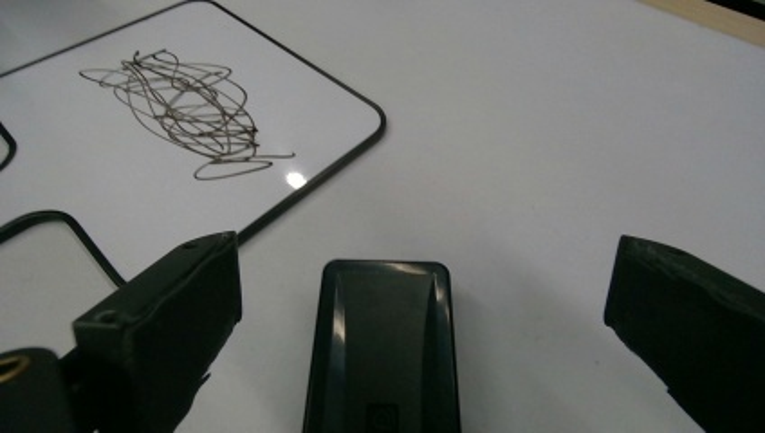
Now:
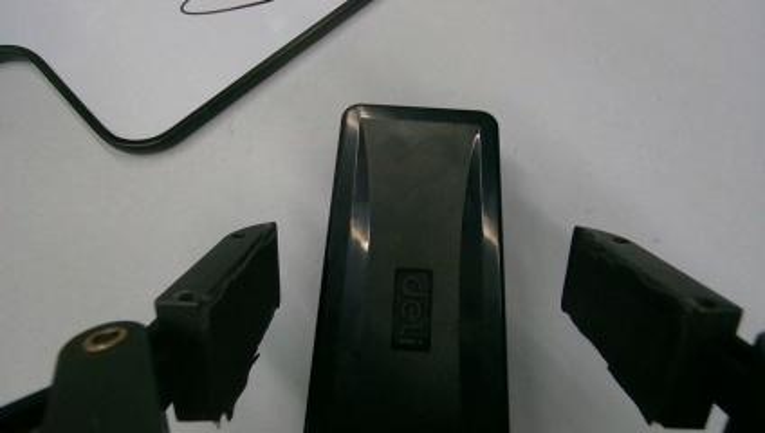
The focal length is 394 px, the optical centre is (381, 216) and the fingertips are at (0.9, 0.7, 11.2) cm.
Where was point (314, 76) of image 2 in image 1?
[301, 227]
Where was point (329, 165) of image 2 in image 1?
[313, 304]
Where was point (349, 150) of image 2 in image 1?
[328, 297]
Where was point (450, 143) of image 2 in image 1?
[410, 290]
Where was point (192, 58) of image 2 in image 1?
[199, 215]
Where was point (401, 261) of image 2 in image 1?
[371, 397]
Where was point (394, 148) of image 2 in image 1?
[364, 296]
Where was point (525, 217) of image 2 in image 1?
[482, 345]
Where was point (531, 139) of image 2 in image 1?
[483, 276]
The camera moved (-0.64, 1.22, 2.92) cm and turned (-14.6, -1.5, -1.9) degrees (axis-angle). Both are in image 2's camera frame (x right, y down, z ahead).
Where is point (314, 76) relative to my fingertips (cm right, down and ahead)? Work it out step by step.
Same point in image 1: (301, 227)
Lens distortion: small
With the camera's turn undone = (301, 227) rotated by (14.6, 1.5, 1.9) degrees = (311, 123)
Shift in y = 123 − 76 = 47 px
Pixels from centre = 123 − 216 = -93 px
Depth = (focal length × move down − pixels from centre × move ahead) ÷ shift = (394 × 1.22 − (-93) × 2.92) ÷ 47 = (480.68 − (-271.56)) ÷ 47 = 752.24 ÷ 47 = 16.0 cm
Right of the camera = (x − centre x) × depth ÷ focal length = (314 − 381) × 16.0 ÷ 394 = -2.7 cm
Down from the camera = (y − centre y) × depth ÷ focal length = (76 − 216) × 16.0 ÷ 394 = -5.7 cm
From the fingertips = (right, down, depth) − fingertips = (-2.7, -5.7, 16.0) − (0.9, 0.7, 11.2) = (-3.6, -6.4, 4.8) cm
If I closed now, would that point be between the fingertips? no
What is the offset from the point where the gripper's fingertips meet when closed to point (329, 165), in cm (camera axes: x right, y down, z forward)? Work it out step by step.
Same point in image 1: (313, 304)
Lens distortion: small
With the camera's turn undone = (313, 304) rotated by (14.6, 1.5, 1.9) degrees = (324, 200)
Shift in y = 200 − 165 = 35 px
Pixels from centre = 200 − 216 = -16 px
Depth = (focal length × move down − pixels from centre × move ahead) ÷ shift = (394 × 1.22 − (-16) × 2.92) ÷ 35 = (480.68 − (-46.72)) ÷ 35 = 527.4 ÷ 35 = 15.1 cm
Right of the camera = (x − centre x) × depth ÷ focal length = (329 − 381) × 15.1 ÷ 394 = -2.0 cm
Down from the camera = (y − centre y) × depth ÷ focal length = (165 − 216) × 15.1 ÷ 394 = -2.0 cm
From the fingertips = (right, down, depth) − fingertips = (-2.0, -2.0, 15.1) − (0.9, 0.7, 11.2) = (-2.9, -2.7, 3.9) cm
If I closed now, would that point be between the fingertips? no
